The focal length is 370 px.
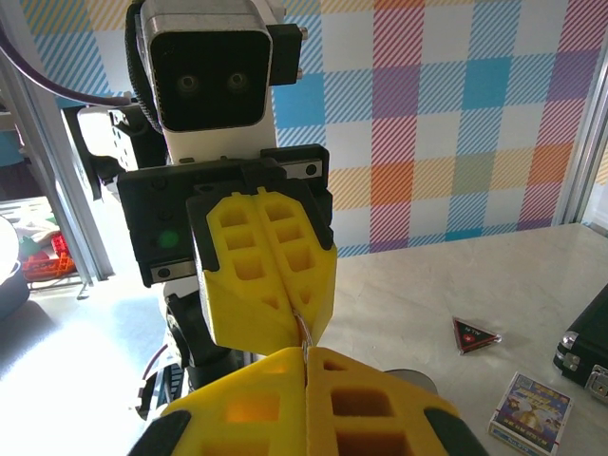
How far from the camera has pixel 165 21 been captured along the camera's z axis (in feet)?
0.392

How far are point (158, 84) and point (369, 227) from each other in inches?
26.88

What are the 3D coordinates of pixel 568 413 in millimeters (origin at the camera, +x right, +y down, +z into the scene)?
(288, 198, 396)

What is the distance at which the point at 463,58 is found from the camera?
2.145 feet

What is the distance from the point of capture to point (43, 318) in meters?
0.628

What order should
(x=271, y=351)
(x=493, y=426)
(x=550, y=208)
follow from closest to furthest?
(x=271, y=351)
(x=493, y=426)
(x=550, y=208)

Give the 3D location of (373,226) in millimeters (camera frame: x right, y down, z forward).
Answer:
(156, -6, 784)

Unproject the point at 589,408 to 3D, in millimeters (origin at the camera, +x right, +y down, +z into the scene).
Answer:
(329, 203, 420)

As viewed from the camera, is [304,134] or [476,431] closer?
[476,431]

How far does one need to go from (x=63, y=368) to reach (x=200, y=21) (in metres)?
0.573

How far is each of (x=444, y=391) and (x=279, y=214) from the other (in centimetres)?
40.9

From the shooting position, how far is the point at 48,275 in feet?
2.456

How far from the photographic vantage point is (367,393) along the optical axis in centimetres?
7.1

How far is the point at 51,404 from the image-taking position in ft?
1.560

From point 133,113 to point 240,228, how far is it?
0.564 feet

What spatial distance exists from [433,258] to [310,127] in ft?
1.110

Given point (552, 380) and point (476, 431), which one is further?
point (552, 380)

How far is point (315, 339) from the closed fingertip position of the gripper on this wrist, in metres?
0.029

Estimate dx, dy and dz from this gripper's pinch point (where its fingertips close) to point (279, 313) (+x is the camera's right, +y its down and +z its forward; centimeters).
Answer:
(-0.8, -0.8, 2.6)

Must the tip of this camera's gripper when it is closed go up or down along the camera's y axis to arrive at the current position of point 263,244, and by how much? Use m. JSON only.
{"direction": "up", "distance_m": 0.029}

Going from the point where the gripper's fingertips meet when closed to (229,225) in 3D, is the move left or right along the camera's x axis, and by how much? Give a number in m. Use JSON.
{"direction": "left", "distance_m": 0.029}

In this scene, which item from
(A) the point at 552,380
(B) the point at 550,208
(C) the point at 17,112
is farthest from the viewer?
(B) the point at 550,208

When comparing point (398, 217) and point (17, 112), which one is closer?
point (17, 112)

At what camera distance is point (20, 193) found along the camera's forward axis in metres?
1.064

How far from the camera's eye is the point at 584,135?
2.482 feet

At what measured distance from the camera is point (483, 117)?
71.2cm

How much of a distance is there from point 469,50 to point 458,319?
46.2 cm
